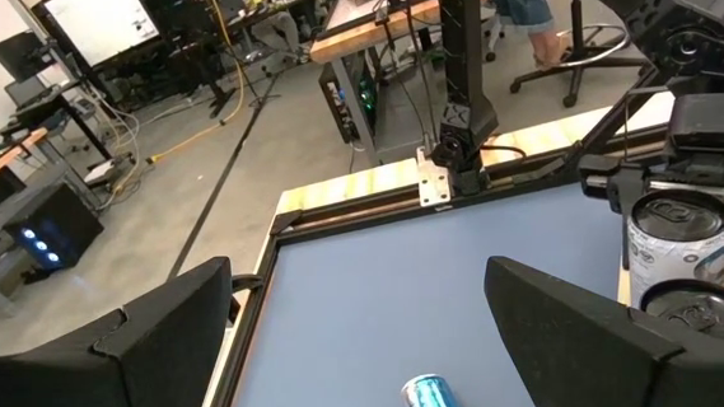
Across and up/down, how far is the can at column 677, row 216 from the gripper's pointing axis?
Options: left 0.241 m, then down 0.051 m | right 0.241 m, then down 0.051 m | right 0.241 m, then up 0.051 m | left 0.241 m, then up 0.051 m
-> right 0.241 m, then down 0.051 m
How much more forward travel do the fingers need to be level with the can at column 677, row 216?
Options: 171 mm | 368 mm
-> 171 mm
